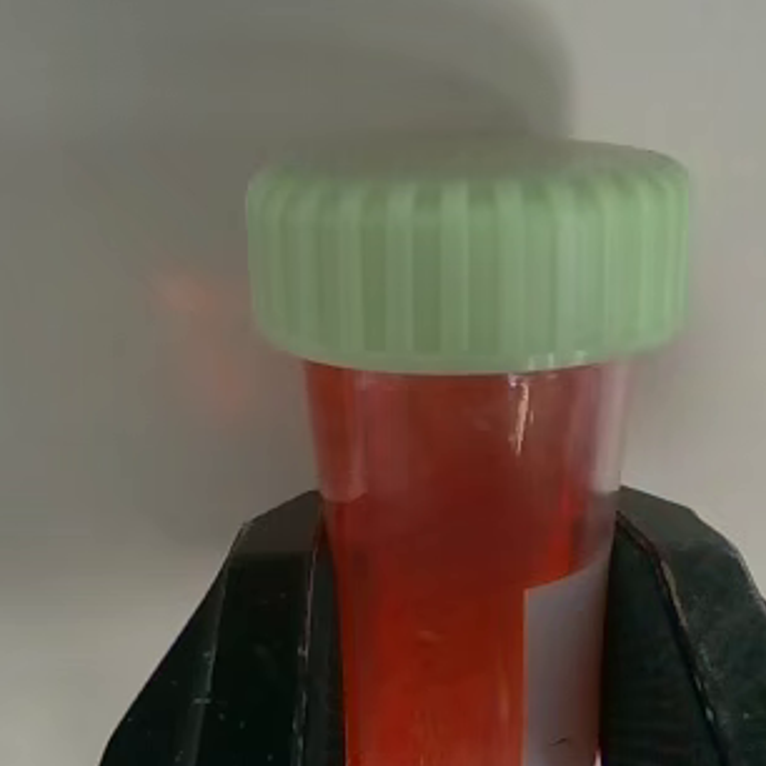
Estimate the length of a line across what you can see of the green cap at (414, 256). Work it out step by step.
Physical span ≈ 3.3 cm
Opposite edges: (249, 256), (687, 256)
Span in pixels = 687 - 249 = 438 px
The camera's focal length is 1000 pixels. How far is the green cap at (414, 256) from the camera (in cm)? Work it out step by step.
Depth = focal length × physical span / span in pixels = 1000 × 3.3 / 438 = 7.5 cm
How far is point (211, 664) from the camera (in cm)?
6.9
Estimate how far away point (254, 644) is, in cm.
7.0
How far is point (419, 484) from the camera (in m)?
0.076
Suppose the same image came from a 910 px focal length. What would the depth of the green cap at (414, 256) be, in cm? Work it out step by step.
Depth = focal length × physical span / span in pixels = 910 × 3.3 / 438 = 6.9 cm
